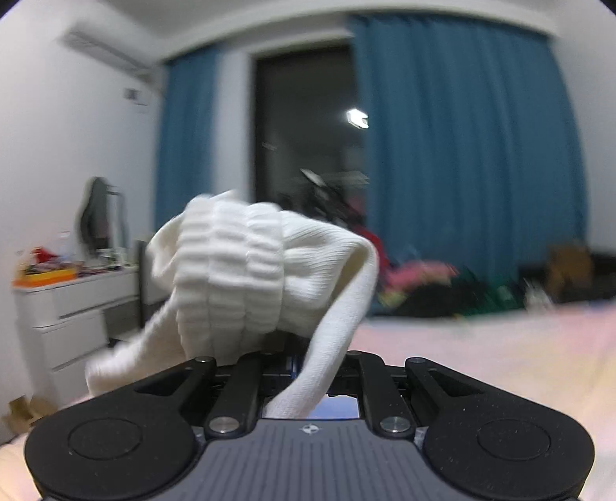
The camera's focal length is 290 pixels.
**Question:** Straight-line distance, the spot at pixel (67, 263) to the spot at pixel (403, 49)?
(A) 0.3 meters
(B) 0.6 meters
(C) 1.2 meters
(D) 2.4 meters
**Answer:** D

**Question:** Which object lies further away from the lens, the spot at pixel (403, 49) or the spot at pixel (67, 263)?
(A) the spot at pixel (403, 49)
(B) the spot at pixel (67, 263)
**Answer:** A

**Question:** Tell me the distance from the camera to the spot at pixel (121, 312).
(A) 0.8 meters
(B) 1.5 meters
**Answer:** B

**Question:** What's the depth of the spot at pixel (404, 268) in this frame?
(A) 0.7 meters
(B) 1.6 meters
**Answer:** B

**Question:** I need to know: is the spot at pixel (68, 323) over 1.8 meters from the camera?
(A) No
(B) Yes
**Answer:** A

**Question:** distance from the spot at pixel (302, 90) to the spot at pixel (68, 323)?
(A) 1.2 meters
(B) 0.6 meters
(C) 2.2 meters
(D) 0.3 meters
**Answer:** C

**Question:** Tell me the distance from the camera to the spot at pixel (302, 90).
(A) 3.1 meters
(B) 2.0 meters
**Answer:** B

